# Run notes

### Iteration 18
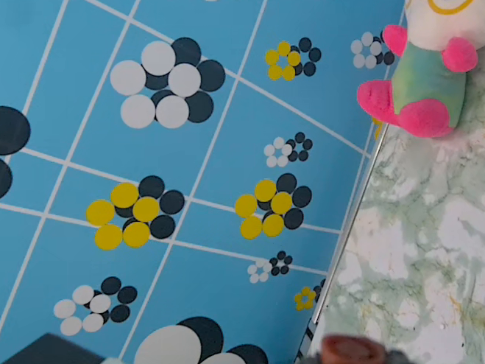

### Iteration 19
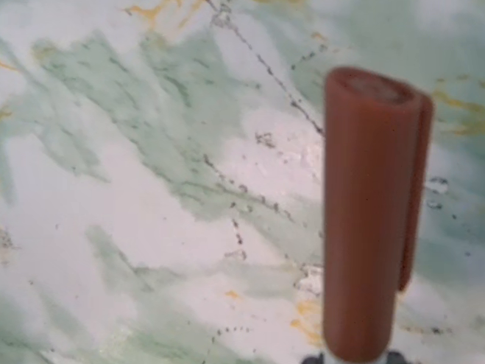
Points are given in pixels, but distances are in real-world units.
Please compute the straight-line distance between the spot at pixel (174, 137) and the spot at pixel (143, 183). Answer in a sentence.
The real-world distance between the spot at pixel (174, 137) and the spot at pixel (143, 183) is approximately 2.0 cm.
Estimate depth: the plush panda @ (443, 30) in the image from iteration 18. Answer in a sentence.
The distance from the camera to the plush panda @ (443, 30) in the image from iteration 18 is 40.7 cm.
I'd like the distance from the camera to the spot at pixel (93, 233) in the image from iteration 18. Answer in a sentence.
Measured from the camera, the spot at pixel (93, 233) in the image from iteration 18 is 59.5 cm away.
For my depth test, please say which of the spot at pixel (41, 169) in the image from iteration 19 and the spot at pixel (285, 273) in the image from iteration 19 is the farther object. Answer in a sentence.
Of the spot at pixel (41, 169) in the image from iteration 19 and the spot at pixel (285, 273) in the image from iteration 19, the one sitting further away is the spot at pixel (41, 169) in the image from iteration 19.
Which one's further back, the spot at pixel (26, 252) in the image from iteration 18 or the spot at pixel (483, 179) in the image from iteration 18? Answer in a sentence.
Depth comparison of the spot at pixel (26, 252) in the image from iteration 18 and the spot at pixel (483, 179) in the image from iteration 18: the farther is the spot at pixel (26, 252) in the image from iteration 18.
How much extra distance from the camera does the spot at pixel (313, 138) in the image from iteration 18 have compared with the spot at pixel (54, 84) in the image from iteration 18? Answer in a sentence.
The difference in camera distance, the spot at pixel (313, 138) in the image from iteration 18 minus the spot at pixel (54, 84) in the image from iteration 18, is 9.3 cm.
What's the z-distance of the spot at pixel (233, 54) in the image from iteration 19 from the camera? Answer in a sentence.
The distance from the camera to the spot at pixel (233, 54) in the image from iteration 19 is 11.2 cm.
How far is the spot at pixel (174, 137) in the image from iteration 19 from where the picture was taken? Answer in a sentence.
From the lens, the spot at pixel (174, 137) in the image from iteration 19 is about 13.3 cm away.
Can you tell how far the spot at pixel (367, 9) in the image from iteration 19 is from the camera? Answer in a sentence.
The spot at pixel (367, 9) in the image from iteration 19 sits 9.1 cm from the camera.
